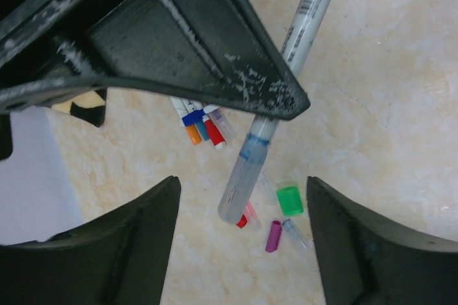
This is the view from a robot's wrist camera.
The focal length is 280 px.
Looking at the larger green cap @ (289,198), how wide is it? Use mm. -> 25mm
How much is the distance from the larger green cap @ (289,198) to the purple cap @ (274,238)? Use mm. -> 62mm
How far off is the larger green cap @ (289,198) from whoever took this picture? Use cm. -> 31.9cm
